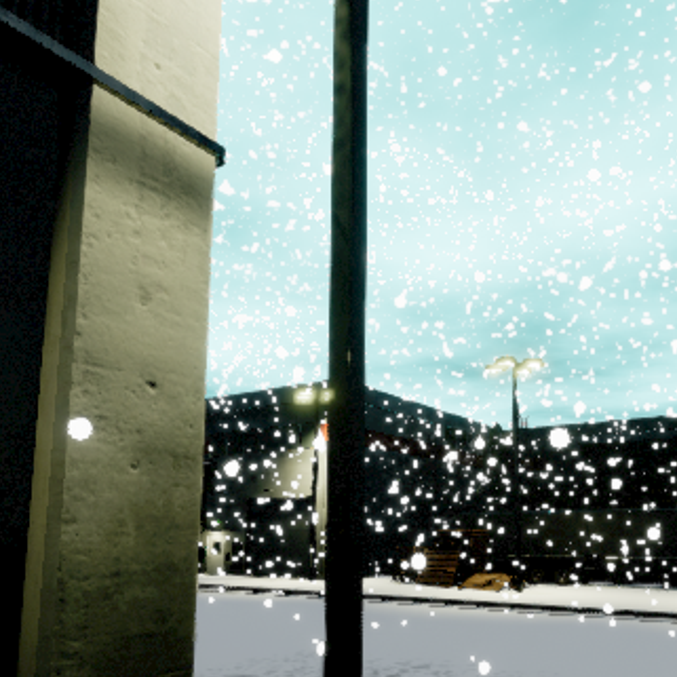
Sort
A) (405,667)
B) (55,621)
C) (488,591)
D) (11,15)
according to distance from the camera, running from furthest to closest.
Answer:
1. (488,591)
2. (405,667)
3. (11,15)
4. (55,621)

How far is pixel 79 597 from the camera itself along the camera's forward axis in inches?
135

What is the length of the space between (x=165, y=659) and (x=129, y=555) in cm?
66

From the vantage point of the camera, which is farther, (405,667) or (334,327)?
(405,667)

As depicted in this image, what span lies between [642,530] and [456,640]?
20.3 metres

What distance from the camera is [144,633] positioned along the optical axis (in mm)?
3681

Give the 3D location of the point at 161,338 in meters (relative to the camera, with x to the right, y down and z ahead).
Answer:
(-1.05, 0.04, 4.18)

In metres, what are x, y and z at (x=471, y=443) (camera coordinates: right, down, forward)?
(10.08, 8.16, 49.56)

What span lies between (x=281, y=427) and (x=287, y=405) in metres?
1.31

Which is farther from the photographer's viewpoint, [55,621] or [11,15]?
[11,15]

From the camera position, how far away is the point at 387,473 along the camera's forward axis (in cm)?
3999

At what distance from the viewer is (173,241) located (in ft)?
14.5

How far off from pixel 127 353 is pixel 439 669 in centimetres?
1099

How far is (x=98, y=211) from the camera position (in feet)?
13.2

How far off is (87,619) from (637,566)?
30914 millimetres

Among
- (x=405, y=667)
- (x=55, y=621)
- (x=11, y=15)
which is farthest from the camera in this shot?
(x=405, y=667)

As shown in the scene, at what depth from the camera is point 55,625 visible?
3312 mm

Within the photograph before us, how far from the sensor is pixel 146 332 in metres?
4.11

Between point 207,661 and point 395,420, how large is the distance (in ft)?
95.0

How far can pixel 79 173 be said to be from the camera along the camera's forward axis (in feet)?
13.1

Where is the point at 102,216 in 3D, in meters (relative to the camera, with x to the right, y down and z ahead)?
(-1.30, -0.64, 4.03)

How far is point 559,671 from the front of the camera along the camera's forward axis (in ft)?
39.3

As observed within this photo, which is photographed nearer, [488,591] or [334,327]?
[334,327]
